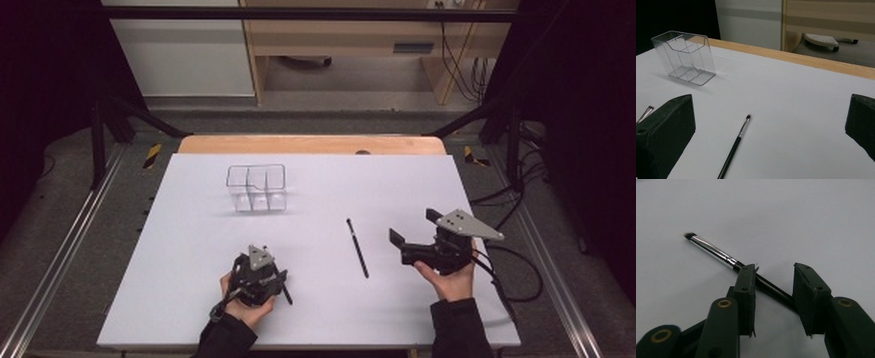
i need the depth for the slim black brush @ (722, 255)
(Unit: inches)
5
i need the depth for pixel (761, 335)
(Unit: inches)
4
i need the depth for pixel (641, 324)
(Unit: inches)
4
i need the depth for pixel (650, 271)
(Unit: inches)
5
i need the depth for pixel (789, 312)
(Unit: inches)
4
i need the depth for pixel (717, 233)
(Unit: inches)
5
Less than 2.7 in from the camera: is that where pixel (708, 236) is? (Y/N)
N
